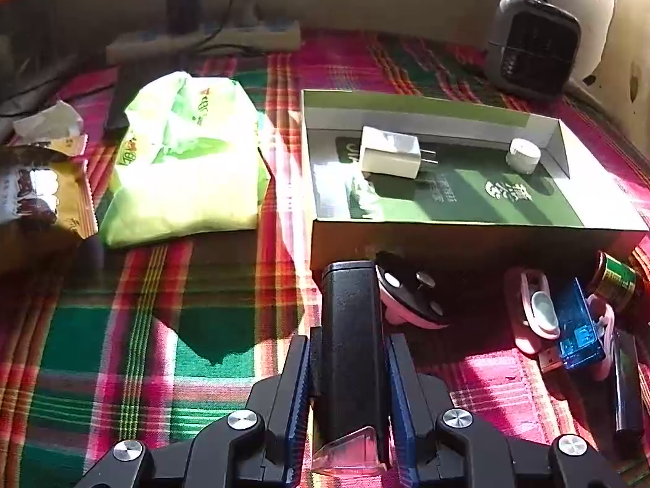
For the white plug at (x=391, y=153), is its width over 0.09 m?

no

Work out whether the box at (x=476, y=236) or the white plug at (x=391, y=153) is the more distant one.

white plug

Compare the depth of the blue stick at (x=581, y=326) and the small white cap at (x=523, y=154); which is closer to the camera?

blue stick

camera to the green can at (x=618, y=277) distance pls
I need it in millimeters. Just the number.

182

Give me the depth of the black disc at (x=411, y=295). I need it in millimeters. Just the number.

168

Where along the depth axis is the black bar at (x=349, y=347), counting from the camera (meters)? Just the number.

0.108

